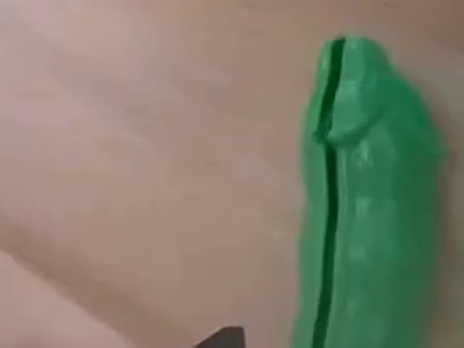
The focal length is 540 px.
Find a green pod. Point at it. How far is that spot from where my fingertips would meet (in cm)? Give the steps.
Where the fingertips would meet: pixel (365, 343), depth ≈ 10.9 cm
Green pod: pixel (359, 248), depth ≈ 12.3 cm
Forward = object depth − fingertip depth = 12.3 − 10.9 = 1.4 cm
Right of the fingertips ≈ 0.0 cm
Down from the fingertips ≈ -1.9 cm
Total distance = √(forward² + right² + down²) = √(1.4² + 0.0² + (-1.9)²) = 2.4 cm
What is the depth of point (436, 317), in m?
0.144
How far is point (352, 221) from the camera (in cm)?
12.3
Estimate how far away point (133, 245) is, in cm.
17.6
